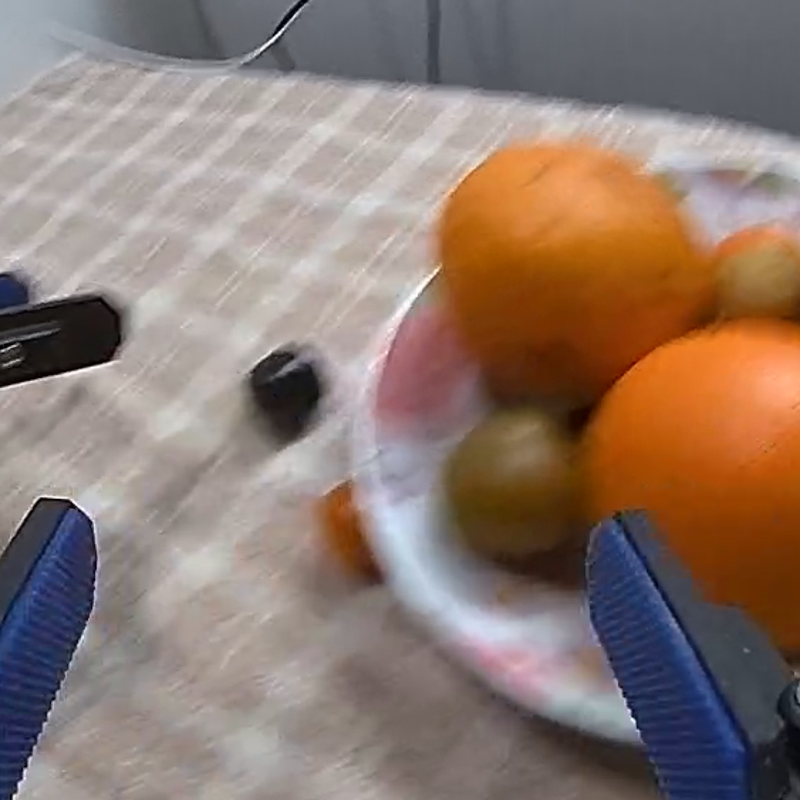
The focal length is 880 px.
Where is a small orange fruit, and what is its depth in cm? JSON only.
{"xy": [343, 526], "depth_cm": 21.6}
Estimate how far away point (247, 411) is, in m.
0.278
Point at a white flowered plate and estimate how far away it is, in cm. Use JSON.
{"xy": [542, 681], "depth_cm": 15.7}
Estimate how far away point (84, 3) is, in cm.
57.9
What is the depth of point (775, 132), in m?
0.461
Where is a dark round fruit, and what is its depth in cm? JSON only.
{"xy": [282, 390], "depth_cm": 25.8}
